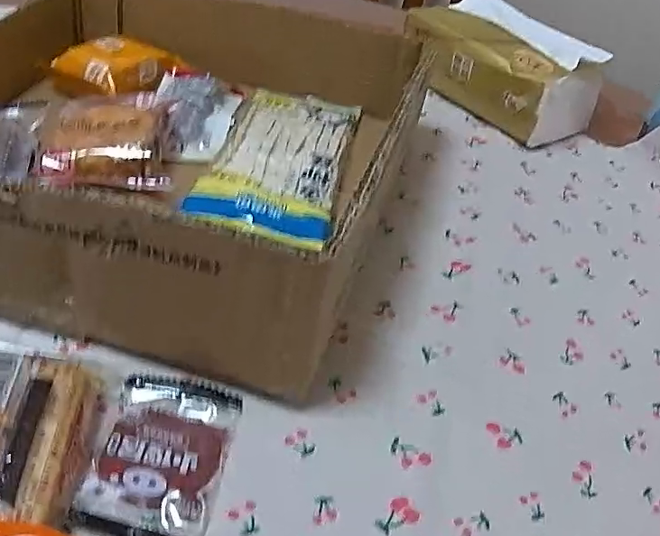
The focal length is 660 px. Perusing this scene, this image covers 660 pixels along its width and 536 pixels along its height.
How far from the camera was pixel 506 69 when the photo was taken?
451 millimetres

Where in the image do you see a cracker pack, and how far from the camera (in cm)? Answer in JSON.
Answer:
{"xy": [13, 426], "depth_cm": 21.5}

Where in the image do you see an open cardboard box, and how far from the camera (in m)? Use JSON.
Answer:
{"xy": [104, 263], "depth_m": 0.235}

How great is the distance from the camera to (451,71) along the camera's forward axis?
48.7 centimetres

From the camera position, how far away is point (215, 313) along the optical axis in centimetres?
23.7

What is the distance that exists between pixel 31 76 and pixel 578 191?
37.2cm

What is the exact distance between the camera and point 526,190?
0.425m

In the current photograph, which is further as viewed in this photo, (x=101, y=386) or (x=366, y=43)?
(x=366, y=43)

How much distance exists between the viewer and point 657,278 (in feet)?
1.270

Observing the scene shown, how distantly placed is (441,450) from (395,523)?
40 mm

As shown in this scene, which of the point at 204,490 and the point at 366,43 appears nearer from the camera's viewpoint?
the point at 204,490

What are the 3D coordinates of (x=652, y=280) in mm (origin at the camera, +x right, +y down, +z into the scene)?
(199, -1, 384)

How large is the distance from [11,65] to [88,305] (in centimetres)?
22.2

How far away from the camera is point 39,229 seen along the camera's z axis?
0.232 metres

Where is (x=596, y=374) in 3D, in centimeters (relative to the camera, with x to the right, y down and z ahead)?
(13.2, 4.7, 31.2)

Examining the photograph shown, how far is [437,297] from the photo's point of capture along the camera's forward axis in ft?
1.079

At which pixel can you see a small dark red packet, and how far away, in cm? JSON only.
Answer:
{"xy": [162, 466], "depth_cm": 22.8}

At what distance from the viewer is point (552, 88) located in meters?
0.442

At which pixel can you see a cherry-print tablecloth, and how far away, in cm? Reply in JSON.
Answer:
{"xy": [555, 363], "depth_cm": 31.1}

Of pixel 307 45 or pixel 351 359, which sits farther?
pixel 307 45

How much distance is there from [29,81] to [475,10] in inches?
13.48
